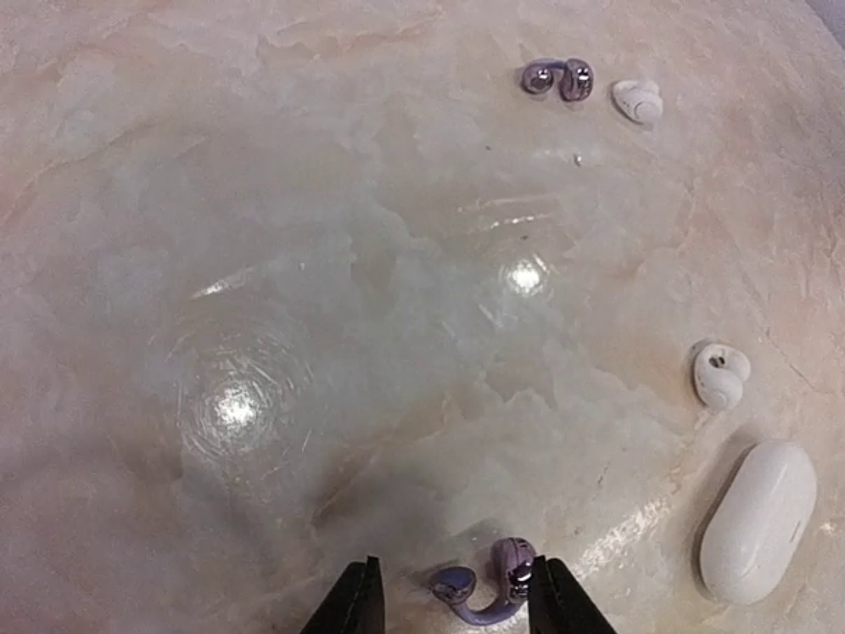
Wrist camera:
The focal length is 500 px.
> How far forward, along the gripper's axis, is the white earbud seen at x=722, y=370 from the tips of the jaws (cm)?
7.7 cm.
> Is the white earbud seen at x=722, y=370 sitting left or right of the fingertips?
Right.
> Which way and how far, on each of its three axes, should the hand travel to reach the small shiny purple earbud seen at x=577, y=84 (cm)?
Right 5.1 cm, up 10.0 cm, forward 14.1 cm.
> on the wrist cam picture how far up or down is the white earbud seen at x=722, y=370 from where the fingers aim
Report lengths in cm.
Up 0.5 cm.
